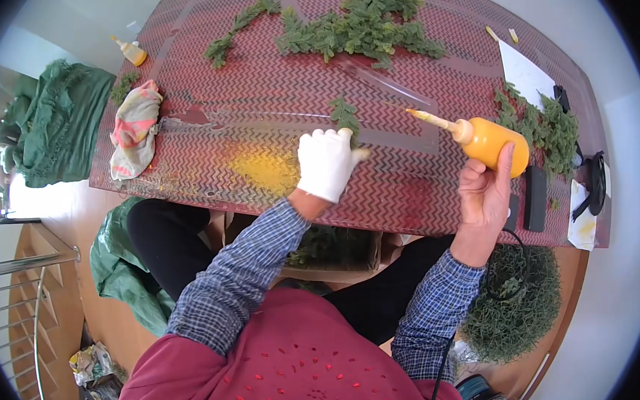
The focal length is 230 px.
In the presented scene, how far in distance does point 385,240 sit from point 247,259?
1.753 ft

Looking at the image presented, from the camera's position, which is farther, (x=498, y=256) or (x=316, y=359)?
(x=498, y=256)

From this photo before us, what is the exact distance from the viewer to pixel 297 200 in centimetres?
33.5

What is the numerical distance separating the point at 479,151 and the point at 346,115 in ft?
0.831

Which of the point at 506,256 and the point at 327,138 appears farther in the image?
the point at 506,256

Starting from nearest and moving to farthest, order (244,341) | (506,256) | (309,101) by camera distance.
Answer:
(244,341) < (309,101) < (506,256)

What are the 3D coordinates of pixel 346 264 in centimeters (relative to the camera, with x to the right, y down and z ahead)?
(7.7, 18.5, 63.5)

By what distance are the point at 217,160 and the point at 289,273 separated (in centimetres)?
38.0

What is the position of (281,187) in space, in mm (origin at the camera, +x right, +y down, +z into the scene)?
(-72, -24, 424)

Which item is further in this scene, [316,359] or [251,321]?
[251,321]

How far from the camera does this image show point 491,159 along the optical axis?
0.220 meters

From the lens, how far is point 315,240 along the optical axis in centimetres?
63.5

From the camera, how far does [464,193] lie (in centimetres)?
25.8

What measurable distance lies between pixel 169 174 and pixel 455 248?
0.574 metres

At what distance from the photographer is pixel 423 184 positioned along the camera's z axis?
16.02 inches

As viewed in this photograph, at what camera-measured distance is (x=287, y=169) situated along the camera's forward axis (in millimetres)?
425

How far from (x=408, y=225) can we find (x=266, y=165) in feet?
0.961

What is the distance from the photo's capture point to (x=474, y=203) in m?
0.242

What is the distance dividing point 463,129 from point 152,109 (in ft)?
2.076

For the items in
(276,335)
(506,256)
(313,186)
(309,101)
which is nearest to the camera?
(276,335)

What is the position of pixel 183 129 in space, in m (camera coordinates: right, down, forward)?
(-0.321, -0.168, 0.451)

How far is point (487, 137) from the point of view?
21.1 cm

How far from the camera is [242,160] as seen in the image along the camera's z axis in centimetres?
43.3
